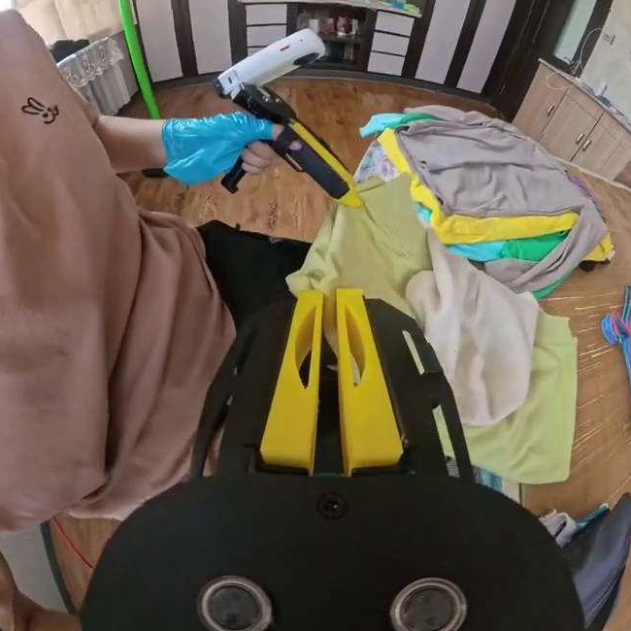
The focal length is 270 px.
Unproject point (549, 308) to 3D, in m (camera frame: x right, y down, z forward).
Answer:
(0.532, -0.006, 0.476)

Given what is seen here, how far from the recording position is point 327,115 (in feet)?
5.825

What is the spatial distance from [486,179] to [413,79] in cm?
278.3

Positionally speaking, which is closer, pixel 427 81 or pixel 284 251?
pixel 284 251

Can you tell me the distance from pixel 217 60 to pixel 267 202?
2244 millimetres

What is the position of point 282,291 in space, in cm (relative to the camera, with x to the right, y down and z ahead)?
(-4.6, -3.3, 37.1)

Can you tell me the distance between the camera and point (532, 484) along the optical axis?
1.089ft

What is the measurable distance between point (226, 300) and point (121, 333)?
0.509 ft

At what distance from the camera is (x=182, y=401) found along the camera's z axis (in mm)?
243

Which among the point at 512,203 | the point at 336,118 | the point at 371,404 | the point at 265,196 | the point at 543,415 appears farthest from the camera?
the point at 336,118

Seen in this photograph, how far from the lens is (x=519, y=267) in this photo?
483 mm

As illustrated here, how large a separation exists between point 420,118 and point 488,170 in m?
0.280

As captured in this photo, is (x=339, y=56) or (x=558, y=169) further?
(x=339, y=56)

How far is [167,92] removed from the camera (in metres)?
2.094

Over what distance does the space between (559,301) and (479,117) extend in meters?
0.706

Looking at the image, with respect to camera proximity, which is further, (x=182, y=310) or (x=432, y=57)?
(x=432, y=57)

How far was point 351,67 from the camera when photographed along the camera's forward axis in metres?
2.101

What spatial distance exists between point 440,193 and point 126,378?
66.2 centimetres

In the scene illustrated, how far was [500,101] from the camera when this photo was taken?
80.73 inches

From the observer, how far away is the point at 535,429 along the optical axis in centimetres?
34.5

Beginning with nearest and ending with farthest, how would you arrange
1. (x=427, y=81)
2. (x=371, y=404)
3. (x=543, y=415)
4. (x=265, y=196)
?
(x=371, y=404) < (x=543, y=415) < (x=265, y=196) < (x=427, y=81)

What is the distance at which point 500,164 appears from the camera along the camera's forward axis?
1.973 feet

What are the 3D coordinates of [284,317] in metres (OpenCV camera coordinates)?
(-0.011, 0.001, 0.100)
